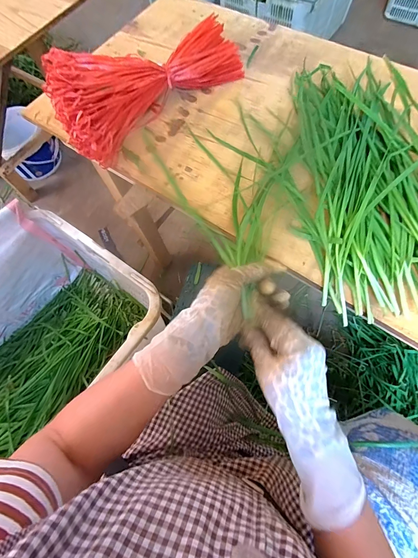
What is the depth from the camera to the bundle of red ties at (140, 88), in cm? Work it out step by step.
Edge pixels: (59, 122), (215, 17)
Real size parallel to the image plane ≈ 32.3 cm
Size in the image = √((215 − 59)² + (122 − 17)²) = 188 px
Focal length ≈ 290 px
Depth = focal length × real size / size in the image = 290 × 32.3 / 188 = 49.8 cm
